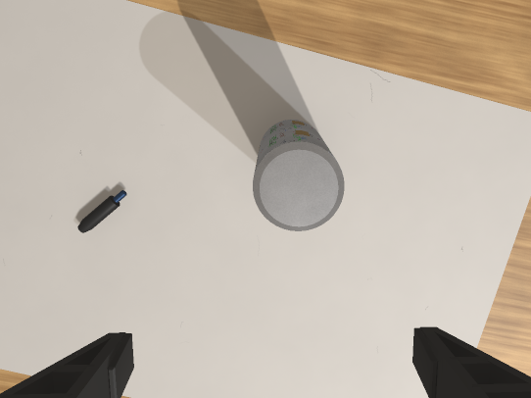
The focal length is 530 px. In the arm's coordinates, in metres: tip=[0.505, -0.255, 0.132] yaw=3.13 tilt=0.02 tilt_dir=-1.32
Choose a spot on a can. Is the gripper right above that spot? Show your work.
Can: at (297, 177)
Going straight down, the gripper lands at: (274, 184)
Error right in the picture ≈ 0.013 m
Error up in the picture ≈ 0.004 m
Picture right, in the arm's axes = (cos(yaw), sin(yaw)) = (cos(3.13), sin(3.13)) = (-1.000, 0.012)
Picture up, in the arm's axes = (-sin(yaw), cos(yaw)) = (-0.012, -1.000)
Move = error right · picture right + error up · picture up = 0.013 · (-1.000, 0.012) + 0.004 · (-0.012, -1.000) = (-0.013, -0.004) m
Goal = tip + move = (0.505, -0.255) + (-0.013, -0.004) = (0.492, -0.259) m
Distance to move = √((-0.013)² + (-0.004)²) = 0.014 m
Lined up (within 0.02 m)? 0.014 < 0.02, so yes
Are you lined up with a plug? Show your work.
Plug: at (101, 212)
Going straight down, the gripper lands at: (274, 184)
Error right in the picture ≈ -0.139 m
Error up in the picture ≈ -0.050 m
Picture right, in the arm's axes = (cos(yaw), sin(yaw)) = (cos(3.13), sin(3.13)) = (-1.000, 0.012)
Picture up, in the arm's axes = (-sin(yaw), cos(yaw)) = (-0.012, -1.000)
Move = error right · picture right + error up · picture up = -0.139 · (-1.000, 0.012) + (-0.050) · (-0.012, -1.000) = (0.140, 0.048) m
Goal = tip + move = (0.505, -0.255) + (0.140, 0.048) = (0.645, -0.207) m
Distance to move = √(0.140² + 0.048²) = 0.148 m
Lined up (within 0.02 m)? 0.148 ≥ 0.02, so no
